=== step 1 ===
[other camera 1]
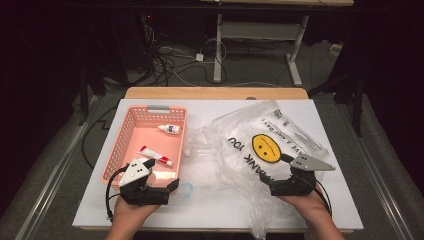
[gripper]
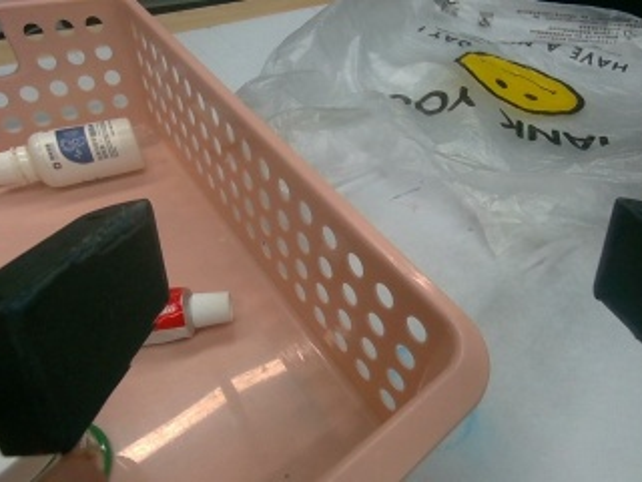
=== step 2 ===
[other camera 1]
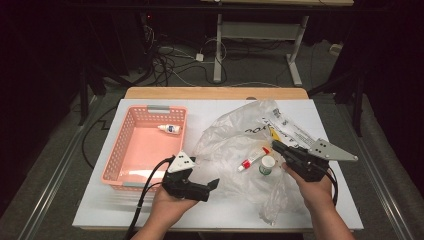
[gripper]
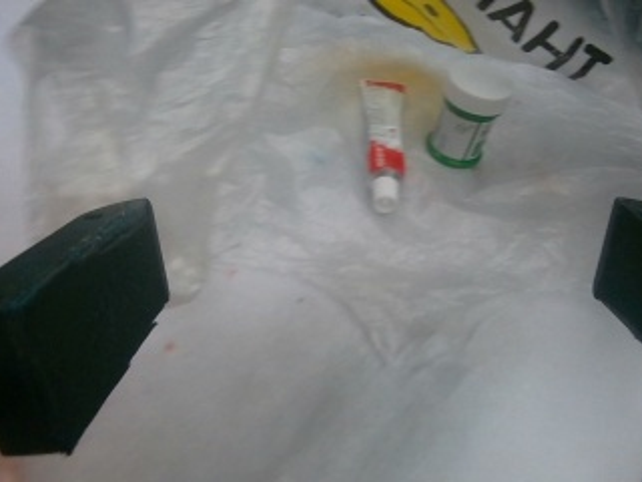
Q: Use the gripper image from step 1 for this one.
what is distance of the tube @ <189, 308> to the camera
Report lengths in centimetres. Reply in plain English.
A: 19.4 cm.
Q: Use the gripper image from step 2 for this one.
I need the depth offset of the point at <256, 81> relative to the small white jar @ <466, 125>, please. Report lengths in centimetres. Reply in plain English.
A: The gap is 5.1 cm.
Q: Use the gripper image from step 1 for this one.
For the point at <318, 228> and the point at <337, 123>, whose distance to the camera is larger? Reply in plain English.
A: The point at <337, 123> is the farther one.
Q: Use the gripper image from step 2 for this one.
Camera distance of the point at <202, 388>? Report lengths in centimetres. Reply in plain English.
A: Close to 18.1 cm.
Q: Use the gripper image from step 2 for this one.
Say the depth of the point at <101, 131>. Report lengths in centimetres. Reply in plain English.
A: Around 26.0 cm.
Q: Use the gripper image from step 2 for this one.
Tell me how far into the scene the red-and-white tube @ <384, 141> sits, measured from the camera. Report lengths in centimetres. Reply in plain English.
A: The red-and-white tube @ <384, 141> sits about 26.1 cm away.
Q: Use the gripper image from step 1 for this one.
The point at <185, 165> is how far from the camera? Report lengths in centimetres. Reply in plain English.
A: That's 27.5 cm.
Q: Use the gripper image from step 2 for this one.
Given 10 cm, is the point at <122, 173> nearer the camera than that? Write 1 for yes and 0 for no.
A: 0
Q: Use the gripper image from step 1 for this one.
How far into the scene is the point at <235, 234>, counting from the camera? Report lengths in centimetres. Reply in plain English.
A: The point at <235, 234> sits about 24.0 cm away.
